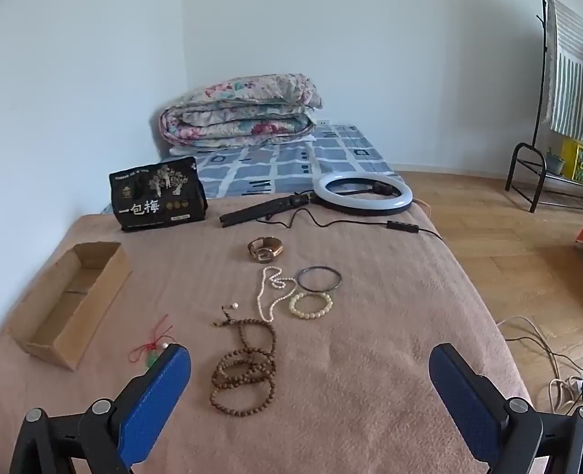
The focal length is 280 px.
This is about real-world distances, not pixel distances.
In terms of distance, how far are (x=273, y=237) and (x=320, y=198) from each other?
191mm

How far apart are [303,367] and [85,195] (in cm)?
87.5

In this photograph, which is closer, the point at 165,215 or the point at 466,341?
the point at 466,341

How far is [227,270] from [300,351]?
21.0 cm

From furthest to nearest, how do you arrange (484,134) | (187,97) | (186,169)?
1. (484,134)
2. (187,97)
3. (186,169)

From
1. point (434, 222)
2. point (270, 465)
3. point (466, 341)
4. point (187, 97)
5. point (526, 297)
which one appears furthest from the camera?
point (434, 222)

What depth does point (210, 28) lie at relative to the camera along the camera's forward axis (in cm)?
130.4

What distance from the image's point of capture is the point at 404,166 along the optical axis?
69.00 inches

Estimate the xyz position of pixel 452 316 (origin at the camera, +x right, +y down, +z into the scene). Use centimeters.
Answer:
(23.4, 11.2, 35.3)

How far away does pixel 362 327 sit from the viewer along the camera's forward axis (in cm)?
35.8

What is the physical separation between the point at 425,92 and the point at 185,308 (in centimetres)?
177.3

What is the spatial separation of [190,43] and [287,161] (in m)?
1.132

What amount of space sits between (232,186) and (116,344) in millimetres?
595

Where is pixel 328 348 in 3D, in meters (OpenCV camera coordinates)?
(0.046, 0.139, 0.335)

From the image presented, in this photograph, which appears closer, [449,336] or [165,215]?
[449,336]

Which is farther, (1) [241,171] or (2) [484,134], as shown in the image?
(2) [484,134]

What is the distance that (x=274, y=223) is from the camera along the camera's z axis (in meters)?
0.609

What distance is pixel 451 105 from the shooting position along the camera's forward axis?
1492 millimetres

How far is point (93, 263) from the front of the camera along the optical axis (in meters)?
0.505

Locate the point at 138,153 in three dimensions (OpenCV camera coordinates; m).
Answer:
(-0.666, -0.376, 1.074)

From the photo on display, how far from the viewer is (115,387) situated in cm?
28.7

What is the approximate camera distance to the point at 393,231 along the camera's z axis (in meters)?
0.555

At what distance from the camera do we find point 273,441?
0.776ft
